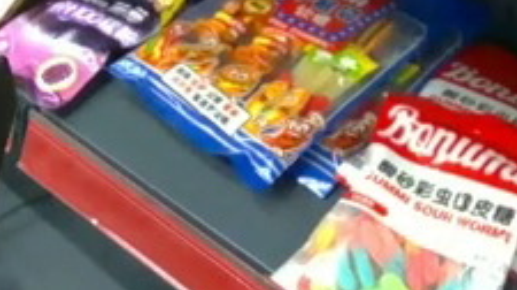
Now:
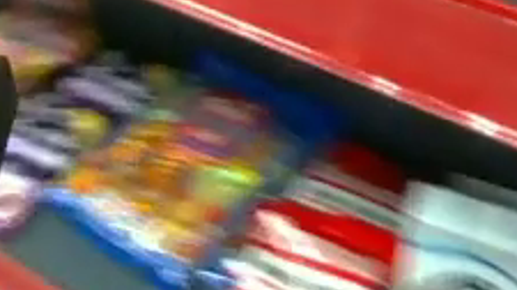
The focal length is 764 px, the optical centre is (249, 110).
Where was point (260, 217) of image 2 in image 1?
[376, 111]
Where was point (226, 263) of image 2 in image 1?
[330, 159]
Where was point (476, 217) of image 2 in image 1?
out of view
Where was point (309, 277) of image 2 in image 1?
[442, 181]
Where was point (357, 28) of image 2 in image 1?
out of view
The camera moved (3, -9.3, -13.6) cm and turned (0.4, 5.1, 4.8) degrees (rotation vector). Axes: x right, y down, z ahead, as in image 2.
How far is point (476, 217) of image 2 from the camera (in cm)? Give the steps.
Same point in image 1: out of view, so can't triangulate
Depth: about 61.6 cm
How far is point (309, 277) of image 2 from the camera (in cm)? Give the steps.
Same point in image 1: (442, 181)
Lens distortion: small
With the camera's turn undone = (442, 181) rotated by (-0.4, -5.1, -4.8) degrees = (377, 172)
Shift in y = 172 - 277 = -105 px
Pixels from centre = 172 - 110 = 62 px
Depth = (focal length * move down - pixels from centre * move ahead) / shift = (764 * (-9.3) - 62 * (-13.6)) / (-105) = (-7105.2 - (-843.2)) / (-105) = -6262 / (-105) = 59.6 cm
